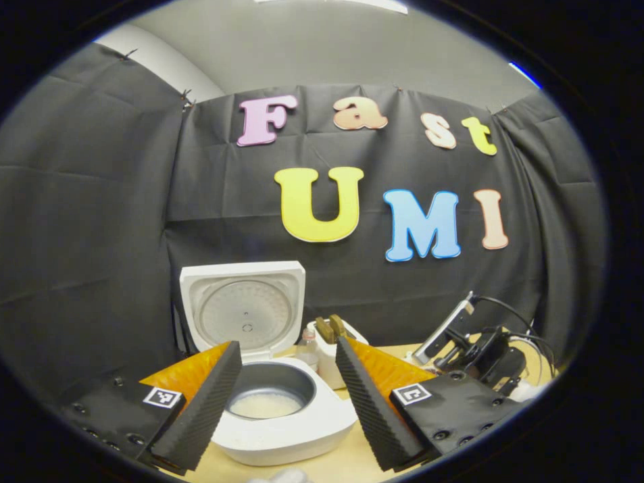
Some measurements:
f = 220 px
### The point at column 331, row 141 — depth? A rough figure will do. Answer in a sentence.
The distance between the camera and the point at column 331, row 141 comes out to 89 cm.

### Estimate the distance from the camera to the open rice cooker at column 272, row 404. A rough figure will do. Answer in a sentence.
Looking through the camera, the open rice cooker at column 272, row 404 is about 36 cm away.

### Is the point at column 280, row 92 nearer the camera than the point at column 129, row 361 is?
no

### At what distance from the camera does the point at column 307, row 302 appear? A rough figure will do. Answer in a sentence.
In this image, the depth of the point at column 307, row 302 is roughly 86 cm.

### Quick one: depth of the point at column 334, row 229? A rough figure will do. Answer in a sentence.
Relative to the camera, the point at column 334, row 229 sits at a depth of 86 cm.

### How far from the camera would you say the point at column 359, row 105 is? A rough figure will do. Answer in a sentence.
From the viewpoint of this photo, the point at column 359, row 105 is 90 cm away.

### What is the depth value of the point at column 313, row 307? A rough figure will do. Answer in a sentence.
From the lens, the point at column 313, row 307 is about 86 cm away.

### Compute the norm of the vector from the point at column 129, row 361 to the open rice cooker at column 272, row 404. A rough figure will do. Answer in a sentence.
The vector from the point at column 129, row 361 to the open rice cooker at column 272, row 404 has a length of 63 cm.

